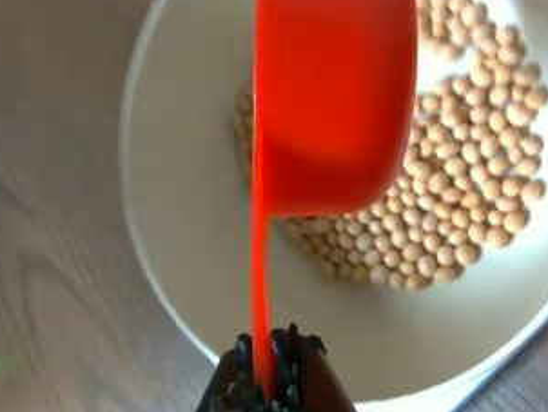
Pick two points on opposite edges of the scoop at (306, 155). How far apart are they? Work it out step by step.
True span ≈ 2.7 cm
Edges: (254, 154), (401, 157)
Span in pixels = √((401 - 254)² + (157 - 154)²) = 147 px
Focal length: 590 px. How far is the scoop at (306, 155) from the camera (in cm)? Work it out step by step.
Depth = focal length · true span / span in pixels = 590 · 2.7 / 147 = 10.8 cm
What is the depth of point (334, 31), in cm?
10.0
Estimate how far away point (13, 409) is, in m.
0.447
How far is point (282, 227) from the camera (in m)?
0.251
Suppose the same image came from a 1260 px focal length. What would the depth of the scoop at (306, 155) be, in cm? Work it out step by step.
Depth = focal length · true span / span in pixels = 1260 · 2.7 / 147 = 23.1 cm
